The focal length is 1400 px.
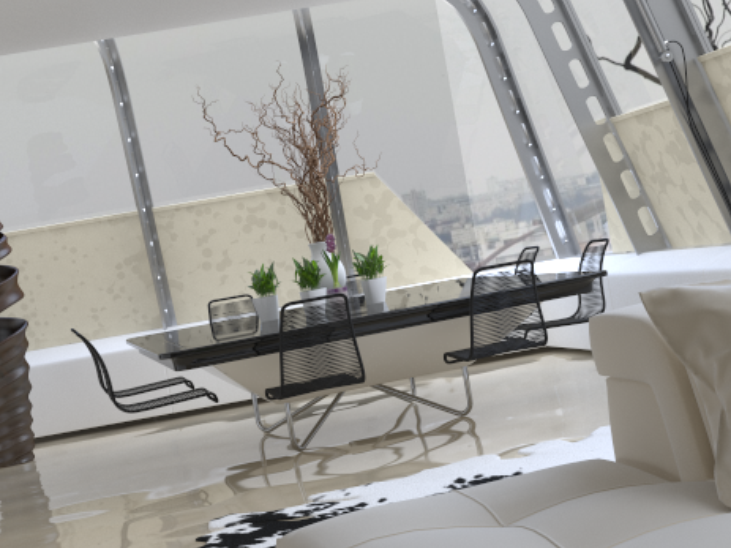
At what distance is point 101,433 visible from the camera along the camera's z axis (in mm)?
11550

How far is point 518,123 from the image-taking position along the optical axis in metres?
11.6

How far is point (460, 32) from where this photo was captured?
37.5 ft

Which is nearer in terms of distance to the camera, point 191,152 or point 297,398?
point 297,398

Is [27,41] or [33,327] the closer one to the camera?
[27,41]

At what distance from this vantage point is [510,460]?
664 cm

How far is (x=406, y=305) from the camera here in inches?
306

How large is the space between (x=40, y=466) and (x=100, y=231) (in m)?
2.44

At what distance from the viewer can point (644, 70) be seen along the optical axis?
927 cm

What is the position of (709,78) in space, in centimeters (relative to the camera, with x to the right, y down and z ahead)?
(210, -120, 837)

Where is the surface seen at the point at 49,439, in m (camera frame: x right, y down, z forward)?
(-2.55, 1.33, 11.81)

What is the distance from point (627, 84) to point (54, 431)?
5.40 m

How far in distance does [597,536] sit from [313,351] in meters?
4.97

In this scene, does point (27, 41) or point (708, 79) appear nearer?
point (708, 79)

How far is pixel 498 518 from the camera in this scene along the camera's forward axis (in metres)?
3.24

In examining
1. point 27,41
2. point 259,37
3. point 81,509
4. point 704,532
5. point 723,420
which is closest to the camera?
point 704,532

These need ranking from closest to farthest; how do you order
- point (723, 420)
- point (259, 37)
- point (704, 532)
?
point (704, 532) < point (723, 420) < point (259, 37)

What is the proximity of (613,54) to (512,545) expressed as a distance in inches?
283

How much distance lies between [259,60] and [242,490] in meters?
5.03

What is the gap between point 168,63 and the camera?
37.6ft

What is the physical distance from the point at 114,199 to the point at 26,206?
71 centimetres

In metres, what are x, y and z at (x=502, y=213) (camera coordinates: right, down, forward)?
(1.18, -0.51, 11.93)

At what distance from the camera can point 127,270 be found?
1191 cm
